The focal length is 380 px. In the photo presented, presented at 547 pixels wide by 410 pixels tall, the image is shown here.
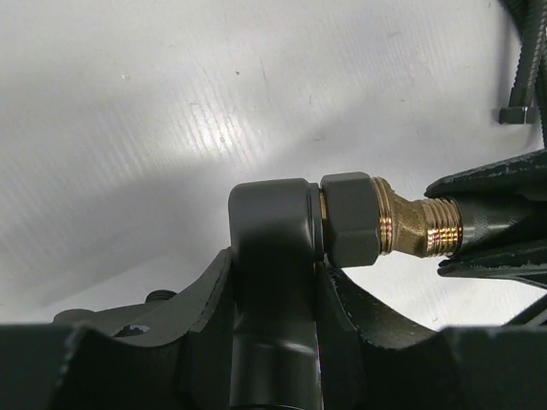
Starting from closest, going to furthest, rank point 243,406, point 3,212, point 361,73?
point 243,406 < point 3,212 < point 361,73

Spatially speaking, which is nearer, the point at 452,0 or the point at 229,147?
the point at 229,147

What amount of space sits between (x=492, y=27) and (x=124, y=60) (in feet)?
0.84

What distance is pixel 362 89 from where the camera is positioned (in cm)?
24.8

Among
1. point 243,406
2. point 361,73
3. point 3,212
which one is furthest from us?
point 361,73

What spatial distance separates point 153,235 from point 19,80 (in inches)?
4.02

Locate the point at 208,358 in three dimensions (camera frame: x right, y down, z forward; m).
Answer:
(-0.015, 0.035, 0.085)

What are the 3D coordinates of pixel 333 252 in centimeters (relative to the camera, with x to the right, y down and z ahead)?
(1.9, 1.5, 11.7)

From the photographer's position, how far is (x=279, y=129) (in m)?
0.23

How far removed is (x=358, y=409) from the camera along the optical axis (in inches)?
2.61

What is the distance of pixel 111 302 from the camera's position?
22.0cm

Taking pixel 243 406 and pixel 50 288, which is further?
pixel 50 288

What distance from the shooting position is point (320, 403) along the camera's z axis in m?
0.12

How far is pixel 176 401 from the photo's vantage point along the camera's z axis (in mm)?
62

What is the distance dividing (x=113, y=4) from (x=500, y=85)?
0.27m

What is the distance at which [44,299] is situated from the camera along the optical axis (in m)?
0.21

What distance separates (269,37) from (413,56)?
10.3 cm

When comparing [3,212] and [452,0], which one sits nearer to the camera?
[3,212]

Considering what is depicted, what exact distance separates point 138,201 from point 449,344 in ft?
0.67

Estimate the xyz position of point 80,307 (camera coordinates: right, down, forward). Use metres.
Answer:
(-0.110, 0.058, 0.215)

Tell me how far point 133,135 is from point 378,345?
188 millimetres

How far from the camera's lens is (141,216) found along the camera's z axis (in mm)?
218

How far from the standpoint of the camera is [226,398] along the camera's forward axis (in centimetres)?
11.4
